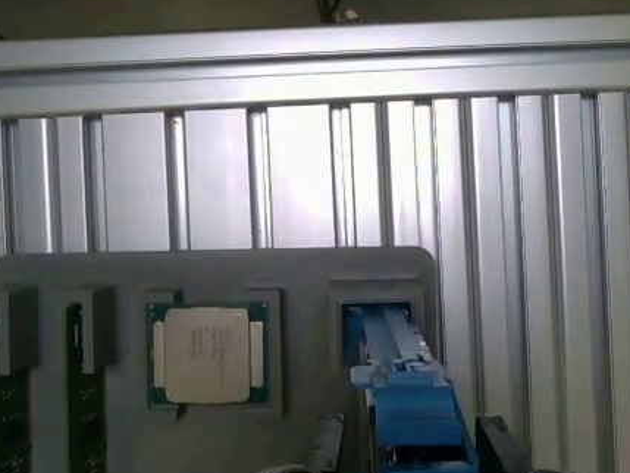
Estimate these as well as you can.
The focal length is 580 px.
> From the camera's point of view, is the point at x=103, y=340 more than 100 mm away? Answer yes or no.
yes
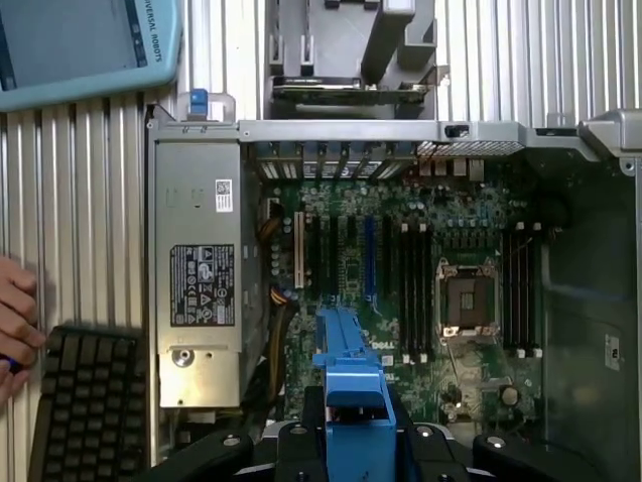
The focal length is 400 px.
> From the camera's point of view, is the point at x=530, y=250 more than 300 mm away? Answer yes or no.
yes
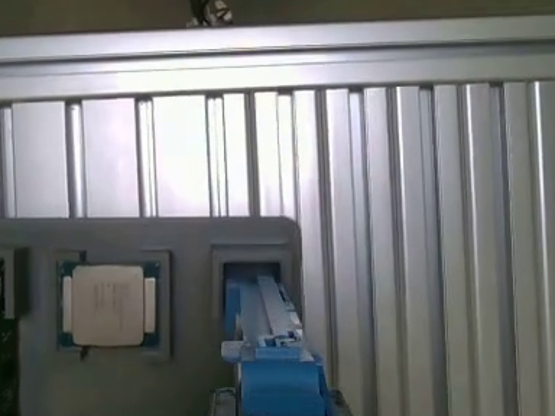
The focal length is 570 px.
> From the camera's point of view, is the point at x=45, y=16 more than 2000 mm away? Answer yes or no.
no
